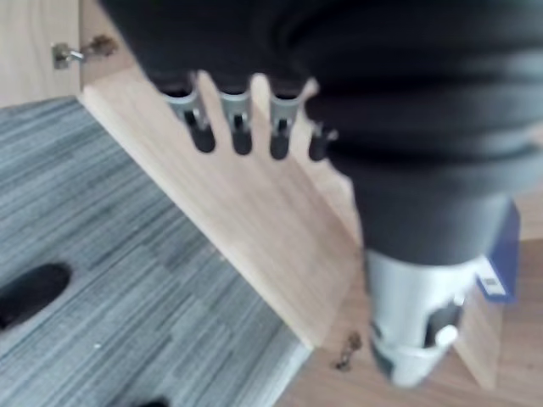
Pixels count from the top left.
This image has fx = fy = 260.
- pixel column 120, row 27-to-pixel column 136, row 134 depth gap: 48.2 centimeters
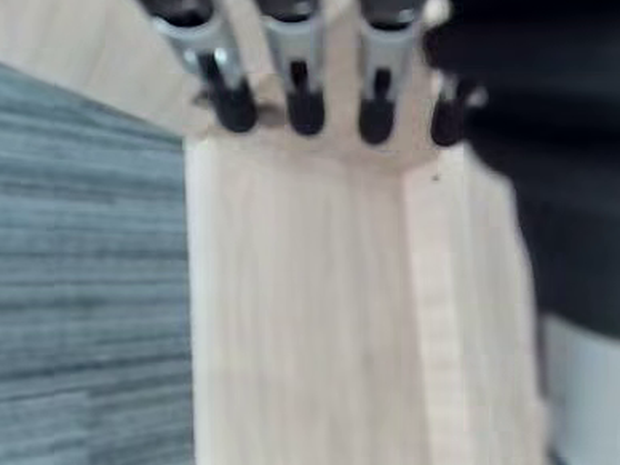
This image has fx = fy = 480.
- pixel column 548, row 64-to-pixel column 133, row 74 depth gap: 48.7 centimeters
